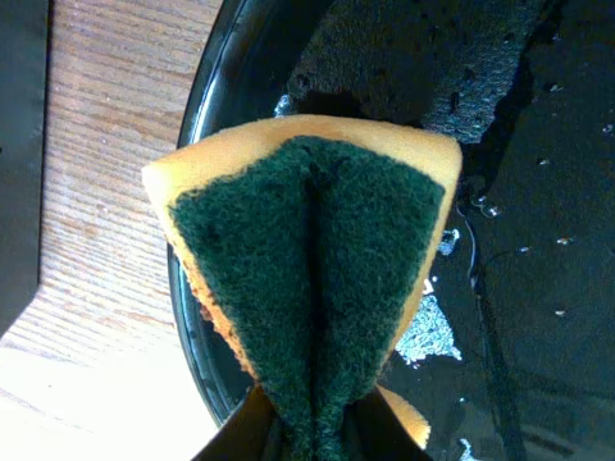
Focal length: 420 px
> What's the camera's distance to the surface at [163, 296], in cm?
Roughly 16.9 cm.
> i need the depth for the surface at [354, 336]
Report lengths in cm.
About 7.1 cm.
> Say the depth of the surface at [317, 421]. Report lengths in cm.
7.0 cm or so.
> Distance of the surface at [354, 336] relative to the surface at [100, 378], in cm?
Somewhere around 18.9 cm.
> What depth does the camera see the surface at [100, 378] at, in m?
The camera is 0.211 m from the surface at [100, 378].
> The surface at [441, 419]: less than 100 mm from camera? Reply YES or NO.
NO.
